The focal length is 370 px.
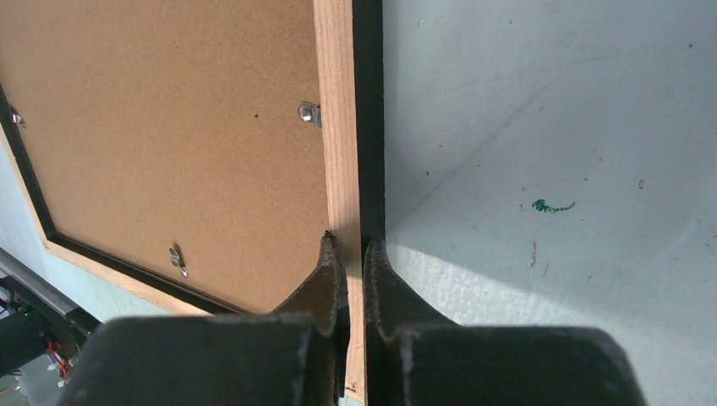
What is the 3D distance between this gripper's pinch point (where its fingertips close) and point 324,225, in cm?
2.3

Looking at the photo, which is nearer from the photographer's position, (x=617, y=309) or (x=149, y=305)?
(x=617, y=309)

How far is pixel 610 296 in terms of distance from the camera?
11.9 cm

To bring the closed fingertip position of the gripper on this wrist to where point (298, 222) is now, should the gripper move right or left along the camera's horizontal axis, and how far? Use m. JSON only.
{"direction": "left", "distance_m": 0.028}

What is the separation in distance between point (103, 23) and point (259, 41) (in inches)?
4.61

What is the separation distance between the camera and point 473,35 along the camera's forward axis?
0.11 metres

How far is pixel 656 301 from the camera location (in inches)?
4.42

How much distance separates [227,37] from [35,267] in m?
0.46

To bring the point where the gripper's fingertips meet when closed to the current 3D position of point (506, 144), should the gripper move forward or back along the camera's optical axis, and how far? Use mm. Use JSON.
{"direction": "back", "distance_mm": 30}

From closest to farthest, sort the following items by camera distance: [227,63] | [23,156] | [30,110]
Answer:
1. [227,63]
2. [30,110]
3. [23,156]

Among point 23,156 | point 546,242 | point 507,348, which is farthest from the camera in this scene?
point 23,156

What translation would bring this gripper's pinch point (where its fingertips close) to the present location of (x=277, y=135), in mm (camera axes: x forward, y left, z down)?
(13, 36, -47)

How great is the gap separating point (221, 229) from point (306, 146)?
8.6 cm

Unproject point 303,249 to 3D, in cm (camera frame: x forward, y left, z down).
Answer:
(17.8, 2.9, 2.3)

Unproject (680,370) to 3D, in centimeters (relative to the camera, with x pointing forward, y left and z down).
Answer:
(11.6, -10.2, 5.3)

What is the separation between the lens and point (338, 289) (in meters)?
0.09

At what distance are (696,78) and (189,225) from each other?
23.5 centimetres

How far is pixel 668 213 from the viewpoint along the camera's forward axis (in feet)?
0.34

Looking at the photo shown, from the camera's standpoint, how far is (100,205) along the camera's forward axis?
27.8 cm

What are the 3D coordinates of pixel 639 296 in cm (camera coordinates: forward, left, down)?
(11.4, -8.8, 3.0)

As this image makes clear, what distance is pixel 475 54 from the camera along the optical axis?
11.5 cm

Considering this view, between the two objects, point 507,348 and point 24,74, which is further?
point 24,74

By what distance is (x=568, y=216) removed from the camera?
0.12 meters

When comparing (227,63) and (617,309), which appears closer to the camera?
(617,309)

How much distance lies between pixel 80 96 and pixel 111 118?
0.113ft

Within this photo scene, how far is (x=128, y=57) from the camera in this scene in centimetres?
19.9

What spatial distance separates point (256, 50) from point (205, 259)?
0.440 ft
